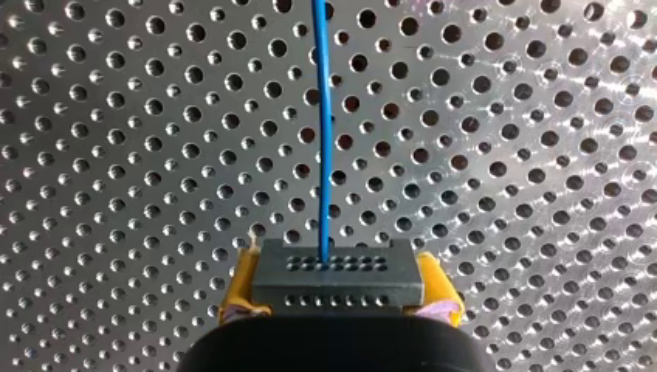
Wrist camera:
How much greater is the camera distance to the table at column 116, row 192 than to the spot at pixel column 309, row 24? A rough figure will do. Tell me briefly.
Approximately 4cm.
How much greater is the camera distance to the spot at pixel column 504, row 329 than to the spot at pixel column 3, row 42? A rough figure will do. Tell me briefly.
Approximately 4cm.
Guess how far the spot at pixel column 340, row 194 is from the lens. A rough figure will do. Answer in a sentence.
The depth is 25cm.
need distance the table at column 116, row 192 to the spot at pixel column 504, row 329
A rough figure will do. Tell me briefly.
Best guess: 24cm.
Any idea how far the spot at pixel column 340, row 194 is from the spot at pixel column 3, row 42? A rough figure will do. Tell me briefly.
approx 19cm
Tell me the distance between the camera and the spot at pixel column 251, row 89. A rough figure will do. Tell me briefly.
Looks like 24cm.
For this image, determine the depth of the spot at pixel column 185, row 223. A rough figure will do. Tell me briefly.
Roughly 27cm from the viewpoint.
